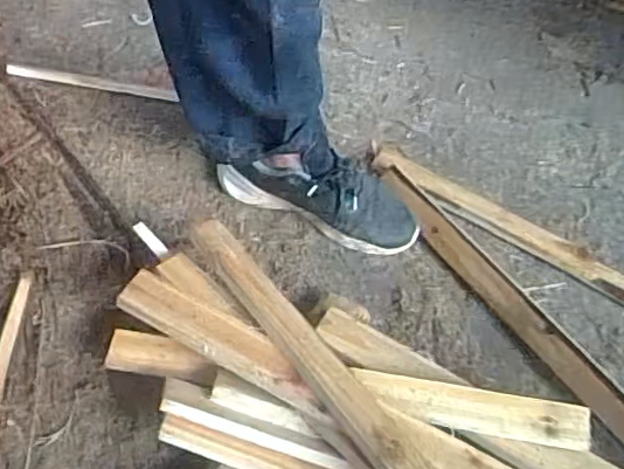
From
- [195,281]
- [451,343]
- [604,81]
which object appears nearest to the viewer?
[195,281]

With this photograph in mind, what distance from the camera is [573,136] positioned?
1.12 meters

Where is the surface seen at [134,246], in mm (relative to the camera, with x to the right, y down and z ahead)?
(-232, 15, 839)

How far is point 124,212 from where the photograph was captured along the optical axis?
0.89m

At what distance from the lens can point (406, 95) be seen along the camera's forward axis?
1.15m

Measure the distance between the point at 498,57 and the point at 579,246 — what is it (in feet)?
1.35

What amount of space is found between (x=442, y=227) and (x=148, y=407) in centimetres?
45.6

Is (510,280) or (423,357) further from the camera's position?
(510,280)

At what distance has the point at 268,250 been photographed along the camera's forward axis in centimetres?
88.5

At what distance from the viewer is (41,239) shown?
816 millimetres

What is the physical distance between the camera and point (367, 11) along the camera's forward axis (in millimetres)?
1265

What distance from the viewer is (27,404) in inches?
26.78

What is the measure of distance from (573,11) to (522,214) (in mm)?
529

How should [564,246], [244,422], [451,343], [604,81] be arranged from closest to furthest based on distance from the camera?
[244,422]
[451,343]
[564,246]
[604,81]

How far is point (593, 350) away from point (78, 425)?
62.9 cm

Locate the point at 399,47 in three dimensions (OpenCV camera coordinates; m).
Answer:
(0.142, -0.327, 1.219)

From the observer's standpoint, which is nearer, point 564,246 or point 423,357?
point 423,357

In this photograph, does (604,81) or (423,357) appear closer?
(423,357)

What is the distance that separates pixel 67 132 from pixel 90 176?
8.9cm

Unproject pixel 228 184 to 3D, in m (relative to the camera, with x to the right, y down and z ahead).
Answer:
(-0.123, -0.071, 0.939)

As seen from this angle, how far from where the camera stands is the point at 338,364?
0.67 metres

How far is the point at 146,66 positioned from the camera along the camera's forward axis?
1068 mm

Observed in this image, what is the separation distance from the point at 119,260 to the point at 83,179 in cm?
15.4
